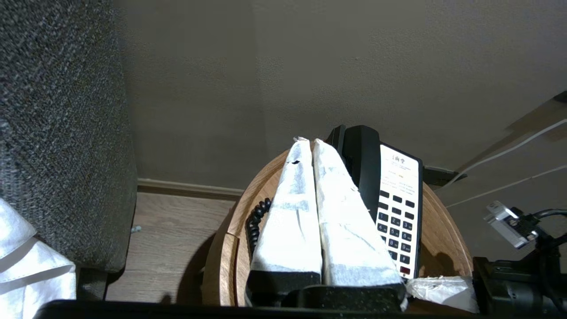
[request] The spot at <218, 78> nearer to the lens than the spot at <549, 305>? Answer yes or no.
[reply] No.
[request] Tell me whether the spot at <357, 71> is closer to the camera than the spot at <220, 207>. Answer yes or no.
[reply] Yes.
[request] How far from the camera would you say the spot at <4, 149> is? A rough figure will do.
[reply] 16 cm.
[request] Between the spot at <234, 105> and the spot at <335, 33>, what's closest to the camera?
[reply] The spot at <335, 33>.
